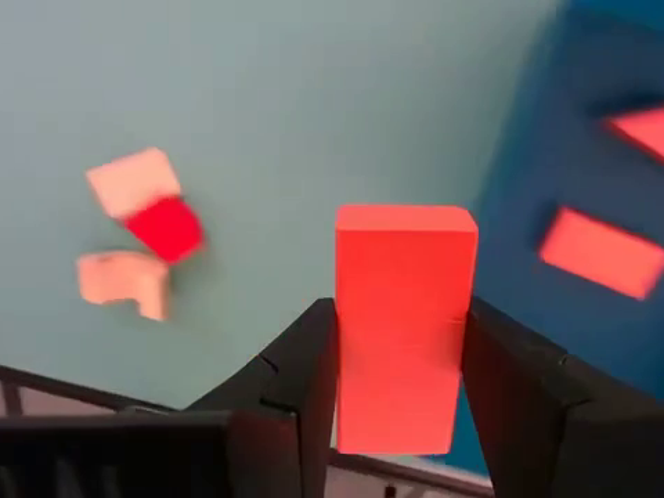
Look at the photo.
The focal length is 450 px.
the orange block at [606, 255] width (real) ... 3 centimeters
